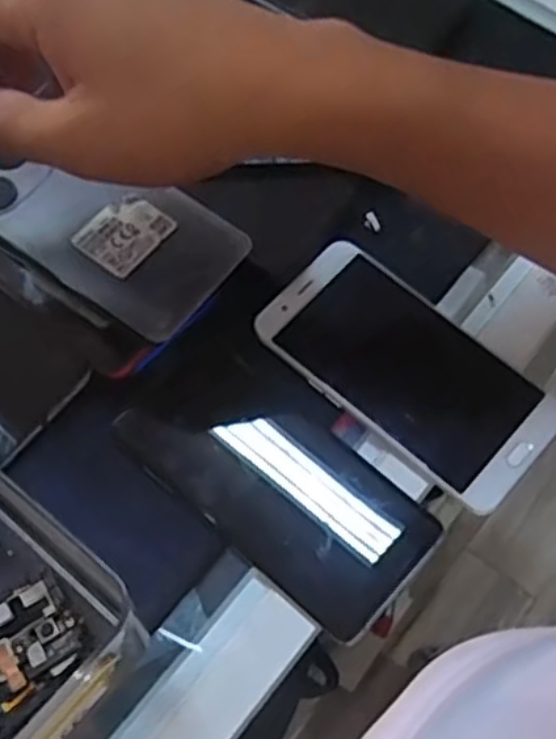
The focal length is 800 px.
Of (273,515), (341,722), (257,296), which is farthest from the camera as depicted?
(341,722)

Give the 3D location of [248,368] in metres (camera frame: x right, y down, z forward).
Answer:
(-0.015, 0.000, 0.405)

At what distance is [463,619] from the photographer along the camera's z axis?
134.7 cm

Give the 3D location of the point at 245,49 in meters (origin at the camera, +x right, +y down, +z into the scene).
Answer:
(-0.011, -0.110, 0.287)

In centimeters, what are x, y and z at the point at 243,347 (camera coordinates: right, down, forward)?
(-1.7, -1.0, 40.9)

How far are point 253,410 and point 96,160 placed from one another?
0.483ft

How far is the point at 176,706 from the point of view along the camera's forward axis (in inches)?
13.65

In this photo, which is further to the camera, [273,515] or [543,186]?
[273,515]

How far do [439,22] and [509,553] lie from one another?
1.073 m

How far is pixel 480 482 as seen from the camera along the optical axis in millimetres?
384

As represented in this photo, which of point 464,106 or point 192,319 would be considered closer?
point 464,106

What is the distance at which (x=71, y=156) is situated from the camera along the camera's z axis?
0.962 feet

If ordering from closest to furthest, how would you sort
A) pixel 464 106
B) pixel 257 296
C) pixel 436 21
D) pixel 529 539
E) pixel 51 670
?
pixel 464 106 < pixel 51 670 < pixel 257 296 < pixel 436 21 < pixel 529 539

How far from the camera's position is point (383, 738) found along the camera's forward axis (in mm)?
402

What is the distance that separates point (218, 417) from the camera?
1.303 feet

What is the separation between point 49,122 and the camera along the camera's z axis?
28.9 cm

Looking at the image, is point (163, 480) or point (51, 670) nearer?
point (51, 670)

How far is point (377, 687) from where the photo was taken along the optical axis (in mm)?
1295

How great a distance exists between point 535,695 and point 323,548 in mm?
113

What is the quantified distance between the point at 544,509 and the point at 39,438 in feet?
4.017

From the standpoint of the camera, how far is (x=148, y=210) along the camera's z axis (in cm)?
40.6

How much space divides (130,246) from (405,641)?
1.120 meters
